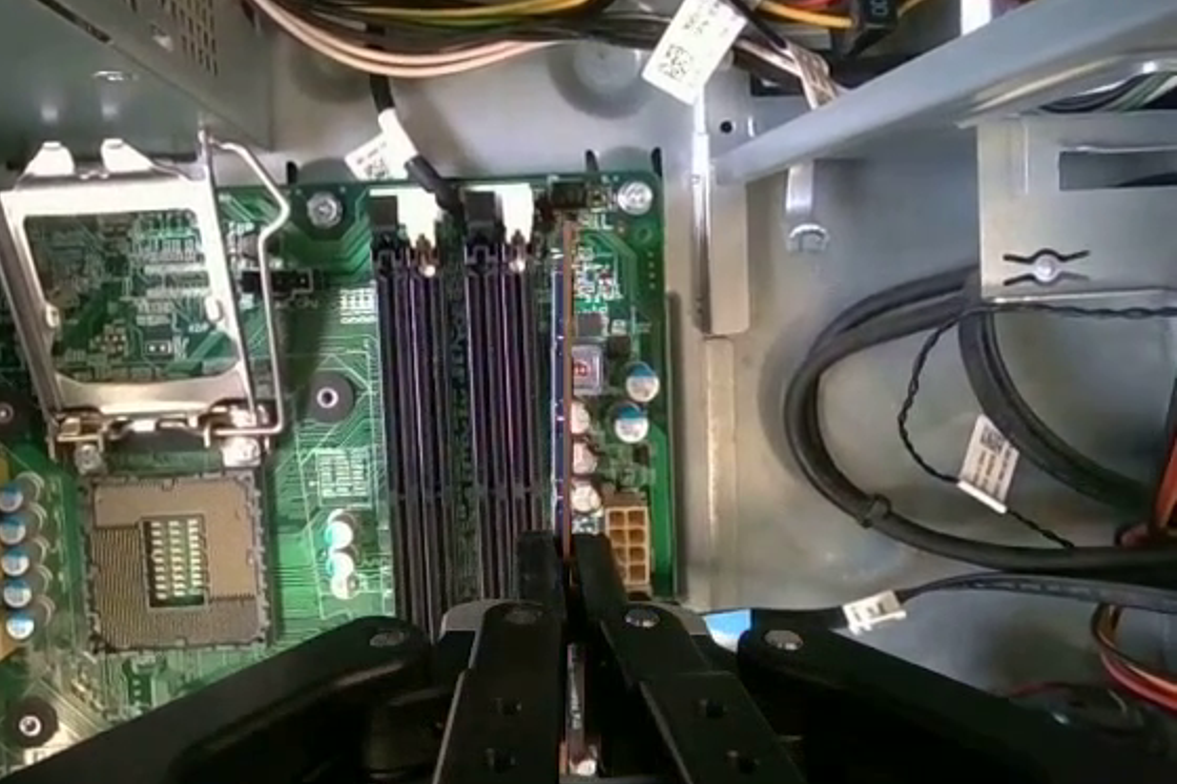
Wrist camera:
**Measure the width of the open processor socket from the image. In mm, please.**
39 mm

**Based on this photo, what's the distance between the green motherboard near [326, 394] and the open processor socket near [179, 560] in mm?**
52 mm

